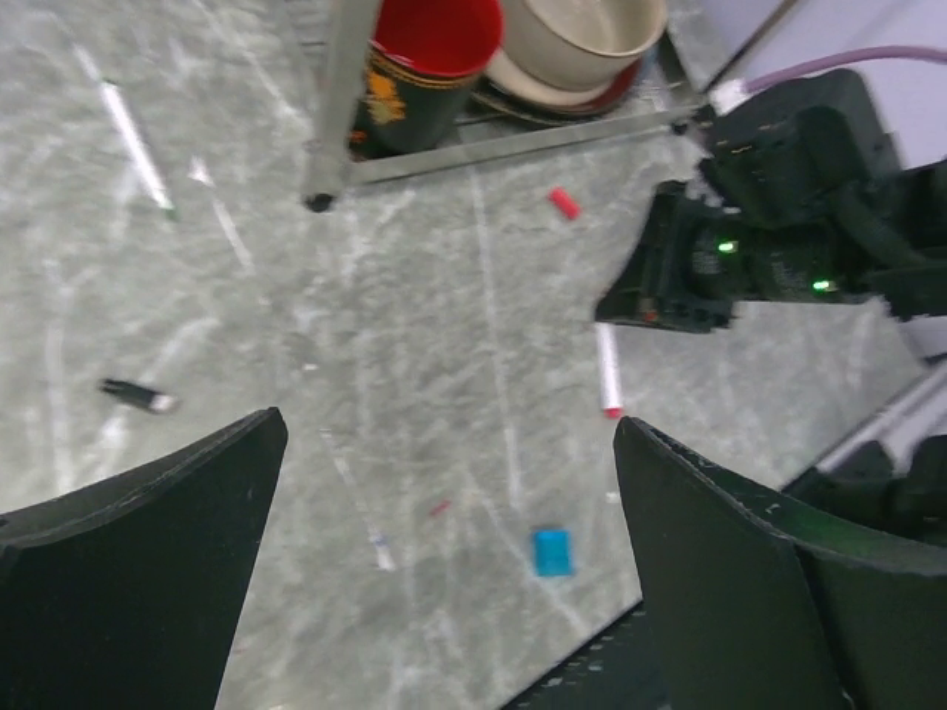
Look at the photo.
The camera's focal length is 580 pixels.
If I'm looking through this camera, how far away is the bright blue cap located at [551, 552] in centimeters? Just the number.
40.2

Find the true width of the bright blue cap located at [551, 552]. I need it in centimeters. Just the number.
2.7

